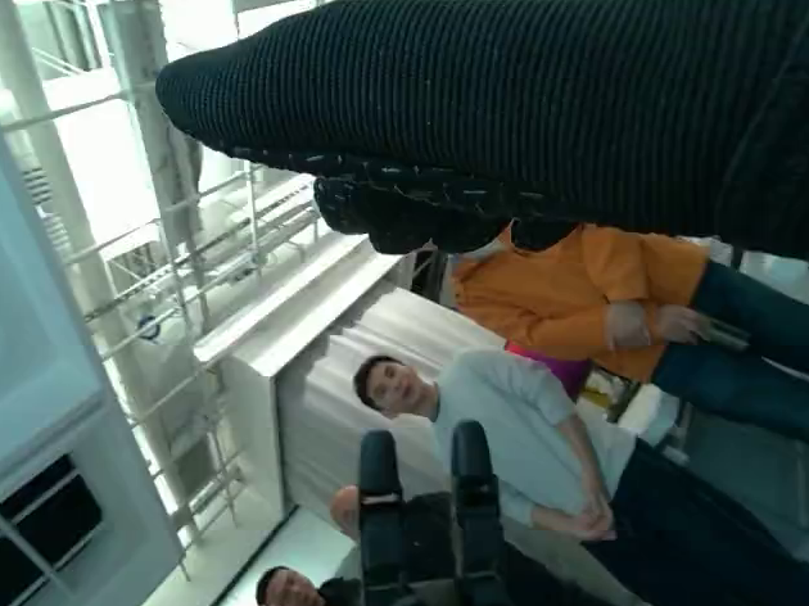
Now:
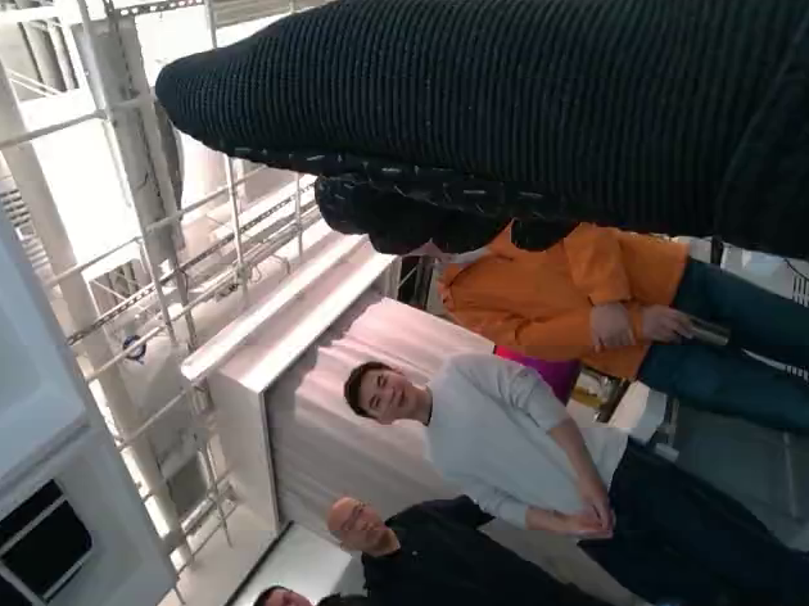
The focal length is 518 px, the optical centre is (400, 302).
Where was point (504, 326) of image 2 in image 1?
[515, 323]
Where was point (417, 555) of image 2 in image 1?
[419, 545]
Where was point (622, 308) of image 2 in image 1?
[638, 307]
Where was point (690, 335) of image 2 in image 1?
[708, 338]
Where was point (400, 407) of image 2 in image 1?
[406, 399]
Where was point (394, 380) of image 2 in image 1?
[402, 374]
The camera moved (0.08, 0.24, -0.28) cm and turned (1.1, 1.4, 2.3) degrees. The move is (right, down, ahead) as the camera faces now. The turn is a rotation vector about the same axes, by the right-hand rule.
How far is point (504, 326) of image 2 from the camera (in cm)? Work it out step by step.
Same point in image 1: (515, 323)
Lens distortion: small
Corrected for the turn = (515, 323) rotated by (-1.1, -1.4, -2.3) degrees = (503, 328)
Disparity in y = 328 - 326 = 2 px, too small to triangulate
Estimated depth: about 122.2 cm
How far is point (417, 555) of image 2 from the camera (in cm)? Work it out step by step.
Same point in image 1: (419, 545)
Lens distortion: small
Corrected for the turn = (419, 545) rotated by (-1.1, -1.4, -2.3) degrees = (416, 556)
Disparity in x = 416 - 417 = -1 px, too small to triangulate
Estimated depth: about 136.4 cm
